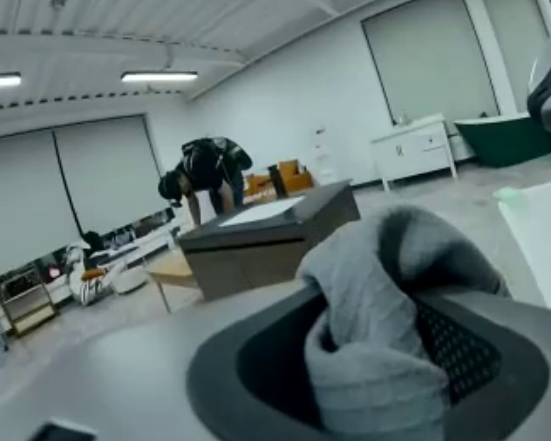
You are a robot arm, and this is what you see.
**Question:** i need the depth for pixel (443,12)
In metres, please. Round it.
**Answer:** 2.2 metres

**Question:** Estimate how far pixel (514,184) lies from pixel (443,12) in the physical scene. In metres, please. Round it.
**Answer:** 2.5 metres

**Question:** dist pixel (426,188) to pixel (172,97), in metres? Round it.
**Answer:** 5.1 metres

